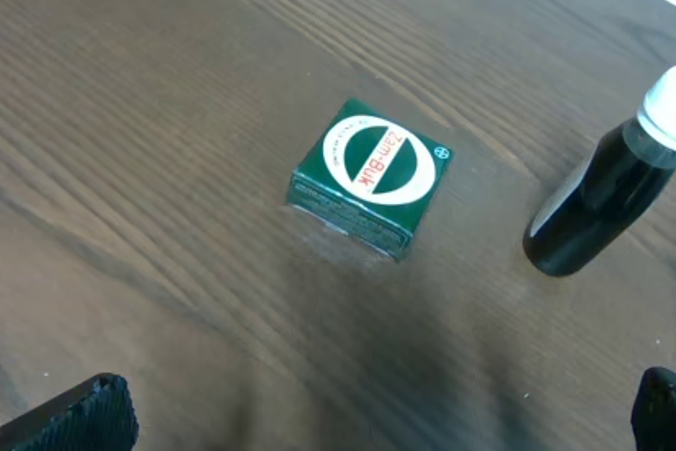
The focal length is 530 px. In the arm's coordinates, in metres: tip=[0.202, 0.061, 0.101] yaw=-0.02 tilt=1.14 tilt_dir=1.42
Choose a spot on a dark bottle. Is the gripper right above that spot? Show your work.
Dark bottle: pixel (608, 190)
Where the gripper would land: below the image
Offset right in the image ≈ 0.123 m
Offset up in the image ≈ 0.120 m
Image right, in the arm's axes = (cos(yaw), sin(yaw)) = (cos(-0.02), sin(-0.02)) = (1.000, -0.020)
Image up, in the arm's axes = (-sin(yaw), cos(yaw)) = (0.020, 1.000)
Move = offset right × image right + offset up × image up = 0.123 × (1.000, -0.020) + 0.120 × (0.020, 1.000) = (0.125, 0.118) m
New position = tip + move = (0.202, 0.061) + (0.125, 0.118) = (0.327, 0.179) m
Distance to move = √(0.125² + 0.118²) = 0.172 m
Lined up (within 0.02 m)? 0.172 ≥ 0.02, so no
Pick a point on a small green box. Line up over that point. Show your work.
Small green box: pixel (369, 172)
Where the gripper would land: below the image
Offset right in the image ≈ 0.023 m
Offset up in the image ≈ 0.137 m
Image right, in the arm's axes = (cos(yaw), sin(yaw)) = (cos(-0.02), sin(-0.02)) = (1.000, -0.020)
Image up, in the arm's axes = (-sin(yaw), cos(yaw)) = (0.020, 1.000)
Move = offset right × image right + offset up × image up = 0.023 × (1.000, -0.020) + 0.137 × (0.020, 1.000) = (0.026, 0.137) m
New position = tip + move = (0.202, 0.061) + (0.026, 0.137) = (0.228, 0.198) m
Distance to move = √(0.026² + 0.137²) = 0.139 m
Lined up before moving (within 0.02 m)? 0.139 ≥ 0.02, so no
